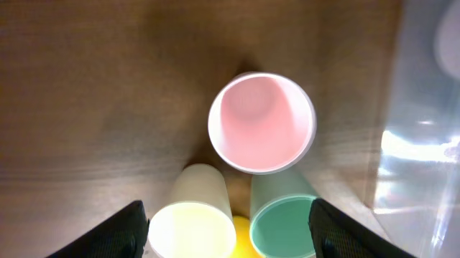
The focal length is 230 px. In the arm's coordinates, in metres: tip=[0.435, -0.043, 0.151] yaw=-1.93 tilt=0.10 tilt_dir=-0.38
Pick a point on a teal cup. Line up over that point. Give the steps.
Teal cup: at (283, 193)
Going straight down, the gripper lands at: (230, 108)
Error right in the image ≈ 0.046 m
Error up in the image ≈ -0.054 m
Image right, in the arm's axes = (cos(yaw), sin(yaw)) = (cos(-1.93), sin(-1.93)) = (-0.352, -0.936)
Image up, in the arm's axes = (-sin(yaw), cos(yaw)) = (0.936, -0.352)
Move = error right * image right + error up * image up = 0.046 * (-0.352, -0.936) + (-0.054) * (0.936, -0.352) = (-0.067, -0.024) m
Goal = tip + move = (0.435, -0.043) + (-0.067, -0.024) = (0.368, -0.067) m
Distance to move = sqrt((-0.067)^2 + (-0.024)^2) = 0.071 m
Already lined up (within 0.02 m)? 0.071 >= 0.02, so no
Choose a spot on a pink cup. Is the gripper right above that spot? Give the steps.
Pink cup: at (262, 117)
Going straight down, the gripper lands at: (230, 108)
Error right in the image ≈ 0.035 m
Error up in the image ≈ -0.009 m
Image right, in the arm's axes = (cos(yaw), sin(yaw)) = (cos(-1.93), sin(-1.93)) = (-0.352, -0.936)
Image up, in the arm's axes = (-sin(yaw), cos(yaw)) = (0.936, -0.352)
Move = error right * image right + error up * image up = 0.035 * (-0.352, -0.936) + (-0.009) * (0.936, -0.352) = (-0.021, -0.030) m
Goal = tip + move = (0.435, -0.043) + (-0.021, -0.030) = (0.414, -0.073) m
Distance to move = sqrt((-0.021)^2 + (-0.030)^2) = 0.037 m
Lined up (within 0.02 m)? 0.037 >= 0.02, so no
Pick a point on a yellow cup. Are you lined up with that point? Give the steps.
Yellow cup: at (243, 247)
Going straight down, the gripper lands at: (230, 108)
Error right in the image ≈ 0.016 m
Error up in the image ≈ -0.144 m
Image right, in the arm's axes = (cos(yaw), sin(yaw)) = (cos(-1.93), sin(-1.93)) = (-0.352, -0.936)
Image up, in the arm's axes = (-sin(yaw), cos(yaw)) = (0.936, -0.352)
Move = error right * image right + error up * image up = 0.016 * (-0.352, -0.936) + (-0.144) * (0.936, -0.352) = (-0.140, 0.036) m
Goal = tip + move = (0.435, -0.043) + (-0.140, 0.036) = (0.295, -0.007) m
Distance to move = sqrt((-0.140)^2 + 0.036^2) = 0.145 m
Lined up (within 0.02 m)? 0.145 >= 0.02, so no
